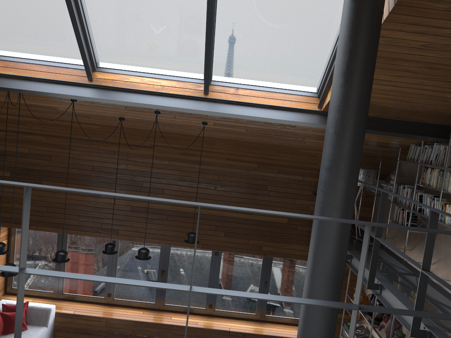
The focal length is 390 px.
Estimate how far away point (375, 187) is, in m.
6.287
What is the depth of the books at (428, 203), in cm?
459.3
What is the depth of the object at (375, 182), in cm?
629.0
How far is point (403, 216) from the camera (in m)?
5.131
